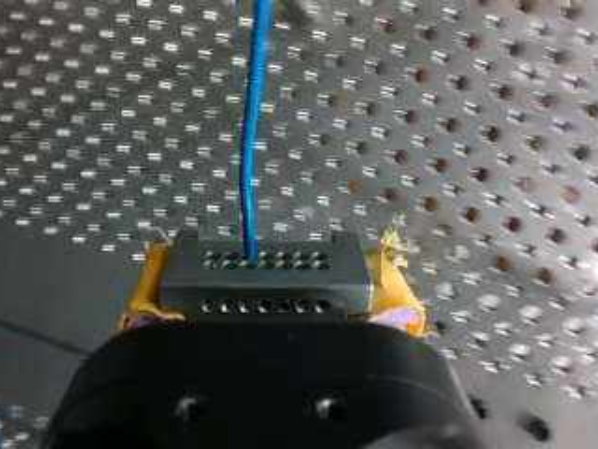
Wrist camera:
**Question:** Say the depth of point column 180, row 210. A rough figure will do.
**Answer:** 32 centimeters, roughly.

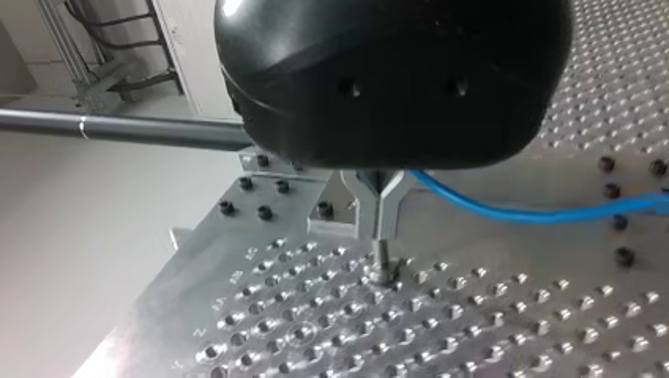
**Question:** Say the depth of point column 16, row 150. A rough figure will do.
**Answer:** 196 centimeters, roughly.

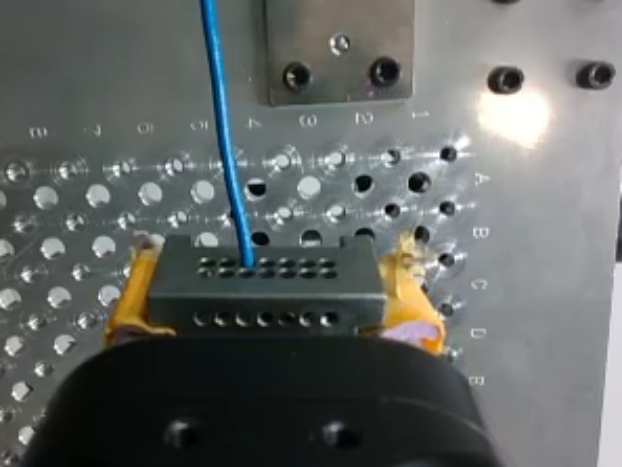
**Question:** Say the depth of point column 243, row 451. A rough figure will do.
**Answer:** 7 centimeters, roughly.

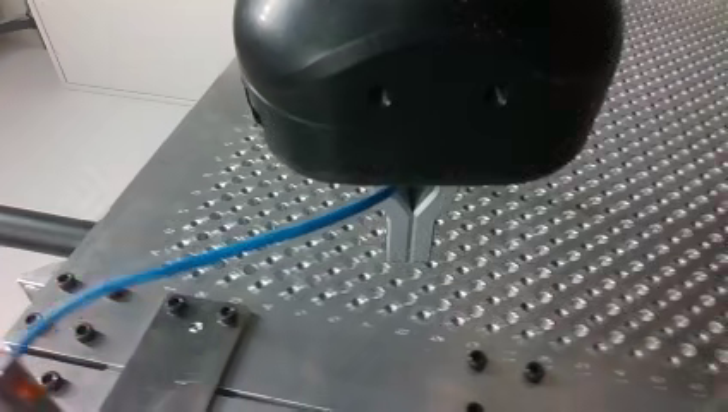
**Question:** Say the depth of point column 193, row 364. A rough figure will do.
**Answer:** 27 centimeters, roughly.

